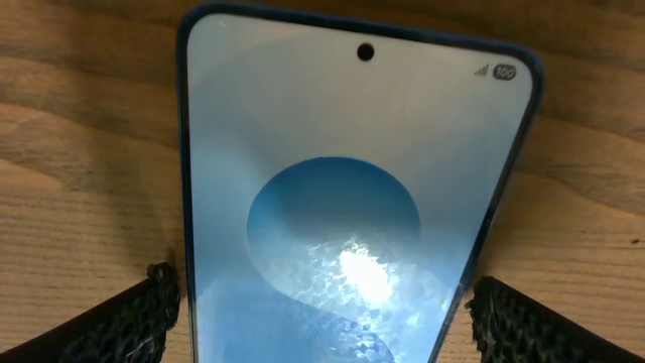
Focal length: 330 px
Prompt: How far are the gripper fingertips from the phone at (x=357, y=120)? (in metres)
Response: 0.053

